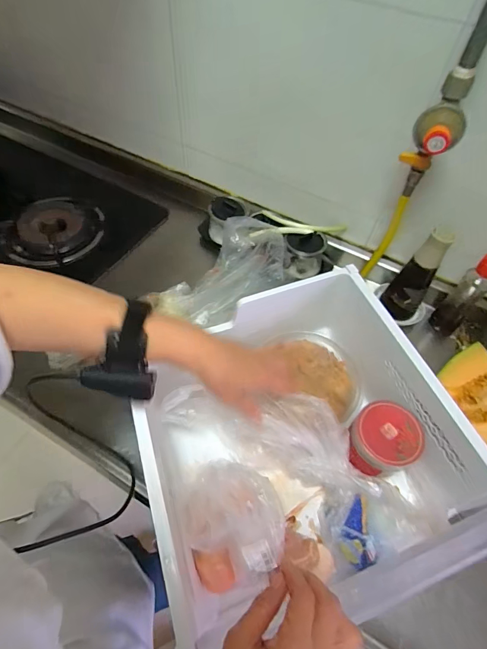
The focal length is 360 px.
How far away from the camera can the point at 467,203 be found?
0.680m

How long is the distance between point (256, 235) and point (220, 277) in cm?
12.2

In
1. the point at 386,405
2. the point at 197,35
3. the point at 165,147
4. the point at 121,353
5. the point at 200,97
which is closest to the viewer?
the point at 121,353

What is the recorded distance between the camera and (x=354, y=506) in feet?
1.456

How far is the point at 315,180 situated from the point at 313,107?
152mm

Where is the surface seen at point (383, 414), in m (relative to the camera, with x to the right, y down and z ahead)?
(0.184, 0.119, 0.475)

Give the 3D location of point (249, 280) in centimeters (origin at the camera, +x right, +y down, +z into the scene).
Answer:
(1.0, -7.7, 62.7)

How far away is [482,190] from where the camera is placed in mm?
657

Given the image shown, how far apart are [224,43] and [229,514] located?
2.582ft

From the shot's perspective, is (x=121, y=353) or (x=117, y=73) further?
(x=117, y=73)

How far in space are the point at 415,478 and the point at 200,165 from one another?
0.757 meters

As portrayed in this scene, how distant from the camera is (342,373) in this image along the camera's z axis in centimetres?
56.0

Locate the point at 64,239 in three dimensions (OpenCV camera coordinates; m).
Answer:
(-0.378, -0.179, 0.762)

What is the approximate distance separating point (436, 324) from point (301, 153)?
0.471 metres

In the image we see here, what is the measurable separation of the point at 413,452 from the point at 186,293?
0.425 meters

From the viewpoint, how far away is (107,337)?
0.325 m

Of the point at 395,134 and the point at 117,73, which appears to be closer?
the point at 395,134

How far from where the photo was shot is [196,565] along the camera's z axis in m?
0.413

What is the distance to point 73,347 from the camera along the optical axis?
12.98 inches

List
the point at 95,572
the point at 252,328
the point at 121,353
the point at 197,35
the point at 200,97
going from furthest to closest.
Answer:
the point at 200,97, the point at 197,35, the point at 252,328, the point at 95,572, the point at 121,353

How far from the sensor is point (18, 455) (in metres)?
1.299

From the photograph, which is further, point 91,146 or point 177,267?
point 91,146

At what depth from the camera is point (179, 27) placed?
0.701 metres
